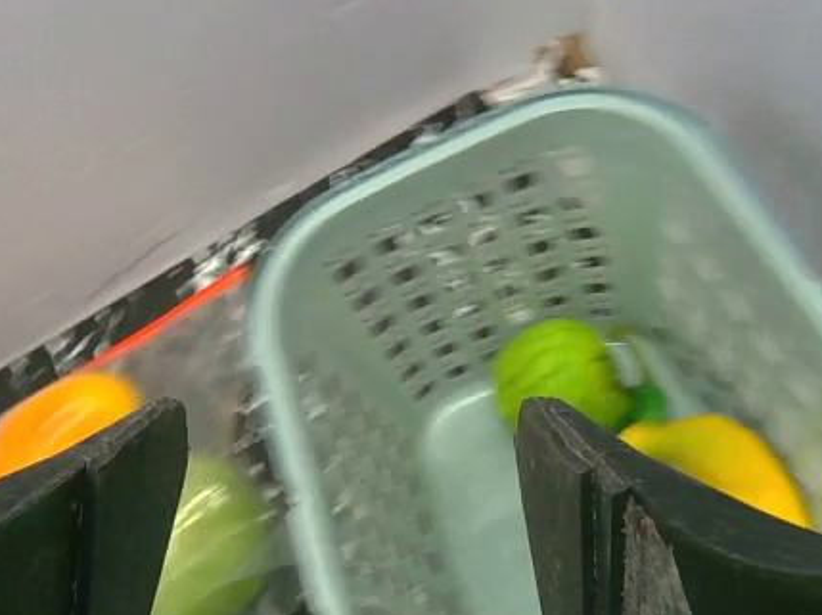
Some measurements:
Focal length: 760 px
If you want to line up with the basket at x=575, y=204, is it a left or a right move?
Right

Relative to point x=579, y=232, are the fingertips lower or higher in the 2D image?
Lower

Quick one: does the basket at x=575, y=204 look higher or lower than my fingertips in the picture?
Higher

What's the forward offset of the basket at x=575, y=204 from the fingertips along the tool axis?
18.4 cm

